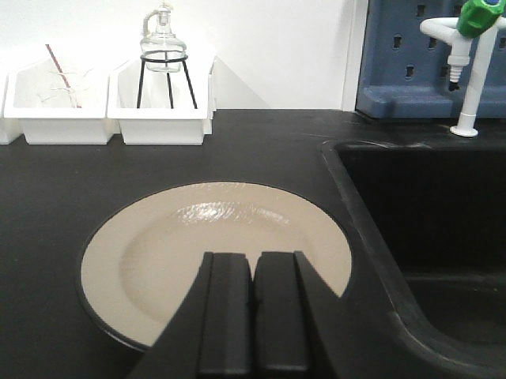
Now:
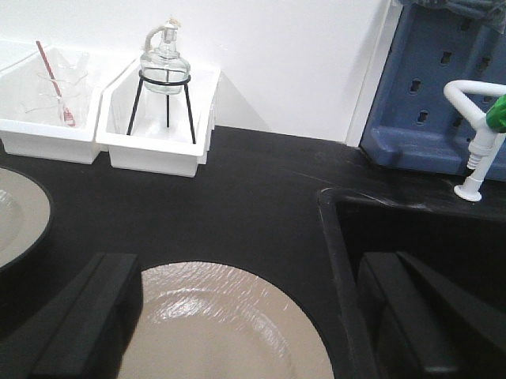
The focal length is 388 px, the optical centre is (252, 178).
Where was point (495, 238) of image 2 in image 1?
[496, 166]
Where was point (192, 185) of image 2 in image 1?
[201, 150]
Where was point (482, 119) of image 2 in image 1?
[455, 32]
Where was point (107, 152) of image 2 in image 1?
[119, 133]
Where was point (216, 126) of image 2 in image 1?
[217, 109]
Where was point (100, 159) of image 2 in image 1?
[113, 140]
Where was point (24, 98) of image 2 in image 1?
[39, 93]
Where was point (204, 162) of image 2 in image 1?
[210, 132]
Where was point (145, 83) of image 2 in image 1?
[146, 64]
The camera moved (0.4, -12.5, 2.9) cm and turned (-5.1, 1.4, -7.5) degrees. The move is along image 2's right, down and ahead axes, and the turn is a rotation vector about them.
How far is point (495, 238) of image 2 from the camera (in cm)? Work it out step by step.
Same point in image 1: (496, 166)
Lens distortion: small
Corrected for the turn = (496, 166) rotated by (5.1, -1.4, 7.5) degrees = (485, 163)
Disparity in y = 163 - 238 = -75 px
Pixels from centre = 163 - 178 = -15 px
Depth = (focal length * move down - pixels from centre * move ahead) / disparity = (388 * (-12.5) - (-15) * 2.9) / (-75) = (-4850 - (-43.5)) / (-75) = -4806.5 / (-75) = 64.1 cm
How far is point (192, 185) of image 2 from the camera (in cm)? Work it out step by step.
Same point in image 1: (201, 150)
Lens distortion: small
Corrected for the turn = (201, 150) rotated by (5.1, -1.4, 7.5) degrees = (197, 108)
Disparity in y = 108 - 185 = -77 px
Pixels from centre = 108 - 178 = -70 px
Depth = (focal length * move down - pixels from centre * move ahead) / disparity = (388 * (-12.5) - (-70) * 2.9) / (-77) = (-4850 - (-203)) / (-77) = -4647 / (-77) = 60.4 cm
